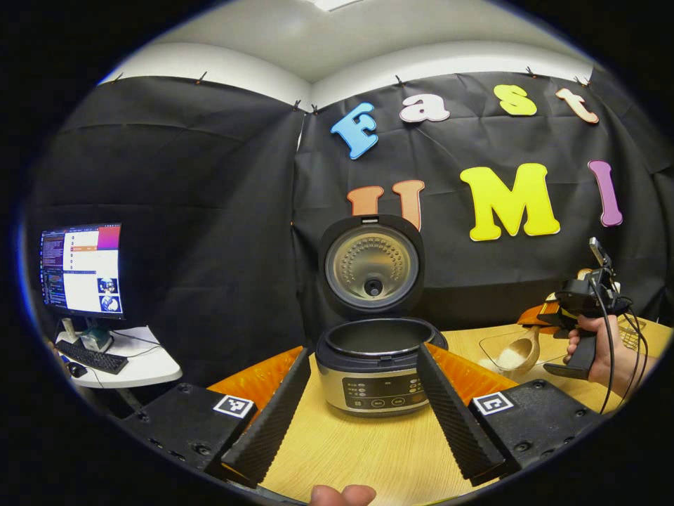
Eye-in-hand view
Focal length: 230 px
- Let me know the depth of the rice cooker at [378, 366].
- ~24.8 centimetres.
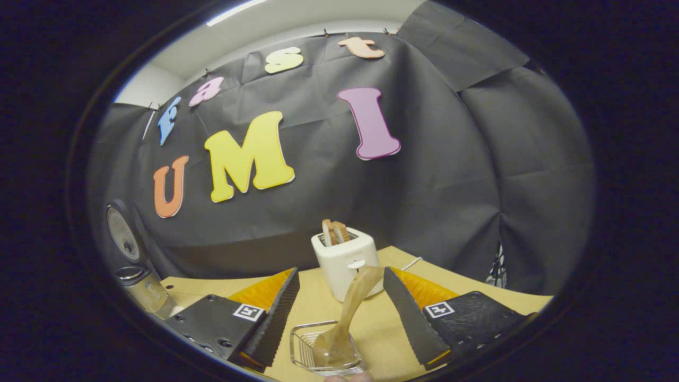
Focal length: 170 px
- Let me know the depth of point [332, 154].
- ~53.4 centimetres.
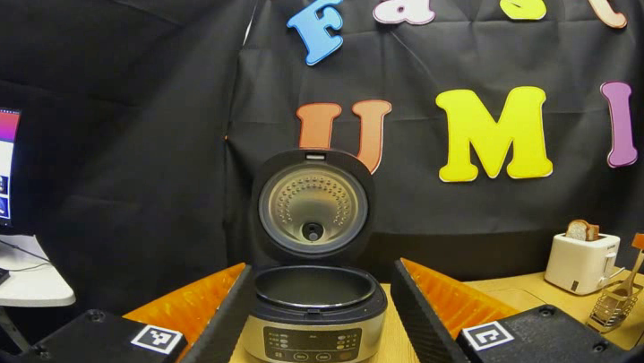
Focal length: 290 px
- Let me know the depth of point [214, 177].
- ~98.7 centimetres.
